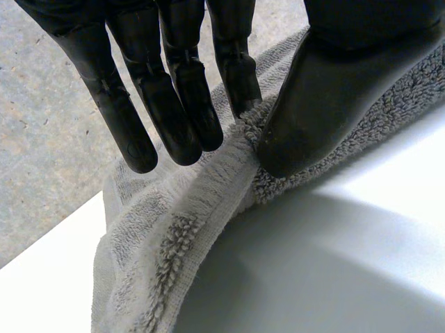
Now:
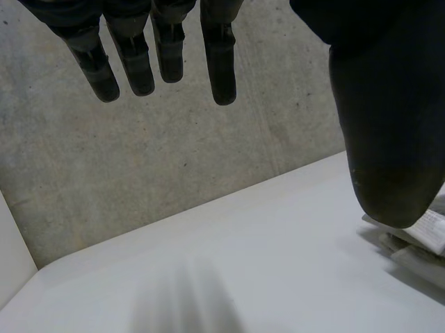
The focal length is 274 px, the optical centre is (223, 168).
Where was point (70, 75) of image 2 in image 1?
out of view
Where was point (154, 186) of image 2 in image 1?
[58, 170]
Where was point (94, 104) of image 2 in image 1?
out of view
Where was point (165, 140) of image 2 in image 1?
[48, 109]
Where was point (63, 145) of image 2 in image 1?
out of view
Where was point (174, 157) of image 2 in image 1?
[68, 126]
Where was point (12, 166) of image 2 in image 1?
out of view
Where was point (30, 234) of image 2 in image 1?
out of view
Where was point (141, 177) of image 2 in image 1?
[35, 164]
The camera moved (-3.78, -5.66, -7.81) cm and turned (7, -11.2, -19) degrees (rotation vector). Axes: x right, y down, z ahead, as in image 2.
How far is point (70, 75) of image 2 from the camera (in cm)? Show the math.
Match in image 1: out of view, so can't triangulate
Estimated depth ≈ 54.5 cm
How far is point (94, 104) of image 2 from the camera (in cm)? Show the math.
Match in image 1: out of view, so can't triangulate
Estimated depth ≈ 56.1 cm
